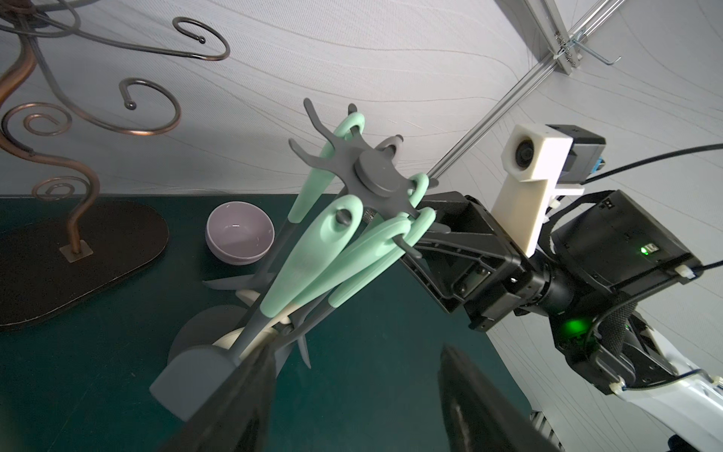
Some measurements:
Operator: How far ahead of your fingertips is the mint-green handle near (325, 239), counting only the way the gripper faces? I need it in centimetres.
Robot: 3.9 cm
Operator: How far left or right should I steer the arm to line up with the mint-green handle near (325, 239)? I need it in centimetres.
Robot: 1.5 cm left
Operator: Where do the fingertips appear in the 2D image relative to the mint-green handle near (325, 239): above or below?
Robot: below
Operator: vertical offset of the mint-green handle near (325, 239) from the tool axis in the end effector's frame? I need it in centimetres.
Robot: 2.7 cm up
